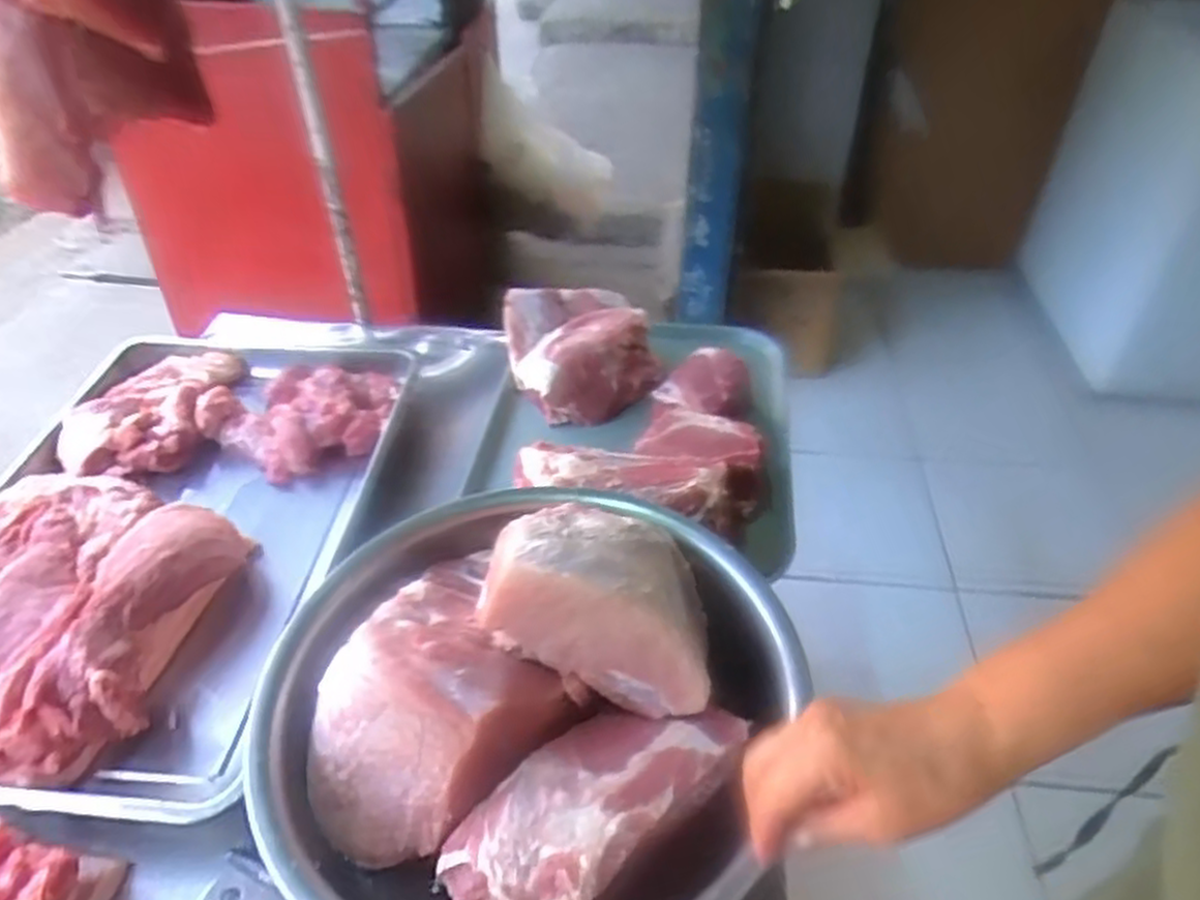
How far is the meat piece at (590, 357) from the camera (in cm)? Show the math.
Endpoints: (508, 360), (658, 361)
Real span ≈ 18.0 cm
Span in pixels = √((658 - 508)² + (361 - 360)²) = 150 px
Focal length ≈ 800 px
Distance from the camera = focal length · real span / span in pixels = 800 · 18.0 / 150 = 96.0 cm
